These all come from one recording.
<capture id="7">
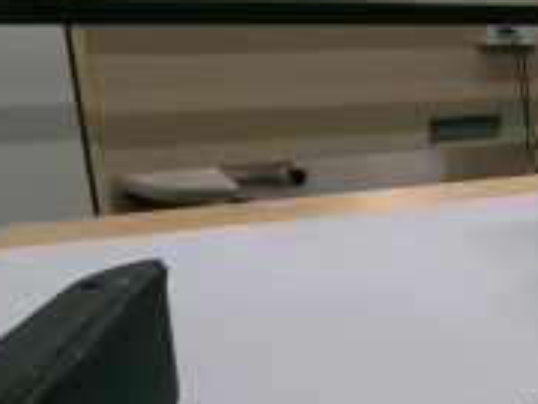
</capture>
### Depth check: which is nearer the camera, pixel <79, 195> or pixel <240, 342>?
Should be pixel <240, 342>.

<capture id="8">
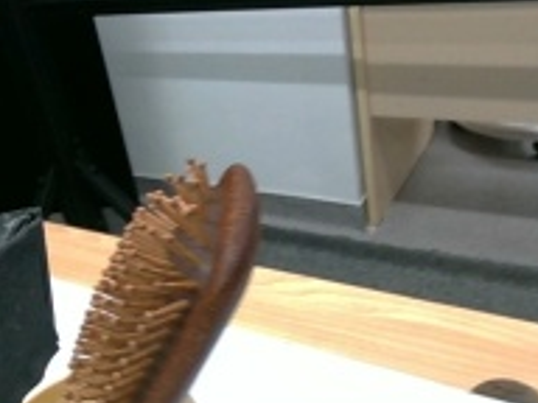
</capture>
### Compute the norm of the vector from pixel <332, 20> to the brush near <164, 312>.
I'd say 129 centimeters.

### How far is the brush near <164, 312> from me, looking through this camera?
The brush near <164, 312> sits about 19 centimeters away.

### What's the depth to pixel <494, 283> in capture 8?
139 centimeters, roughly.

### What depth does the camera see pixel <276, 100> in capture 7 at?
Around 154 centimeters.

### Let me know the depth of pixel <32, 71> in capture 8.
Roughly 143 centimeters from the viewpoint.

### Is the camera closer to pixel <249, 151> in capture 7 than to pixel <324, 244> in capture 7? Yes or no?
No

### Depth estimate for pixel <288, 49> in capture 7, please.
Around 149 centimeters.

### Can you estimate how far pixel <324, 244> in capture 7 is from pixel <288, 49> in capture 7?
Just about 110 centimeters.

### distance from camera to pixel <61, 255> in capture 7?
Roughly 44 centimeters from the viewpoint.

